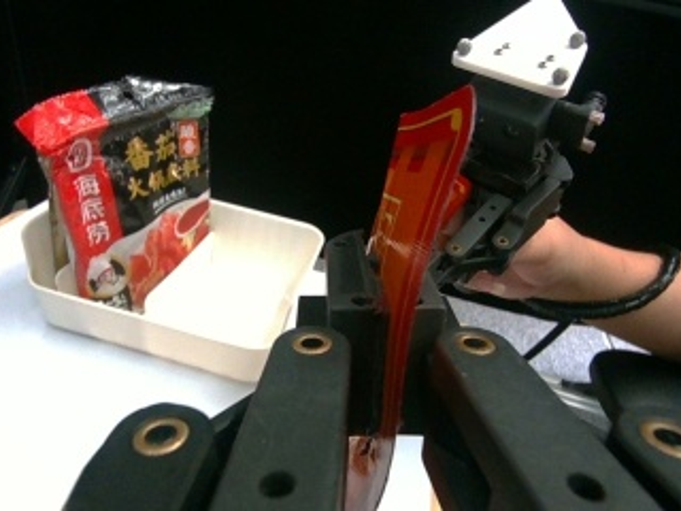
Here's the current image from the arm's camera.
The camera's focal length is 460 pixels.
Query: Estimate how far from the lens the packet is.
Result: 343 mm
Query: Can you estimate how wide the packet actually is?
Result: 132 mm
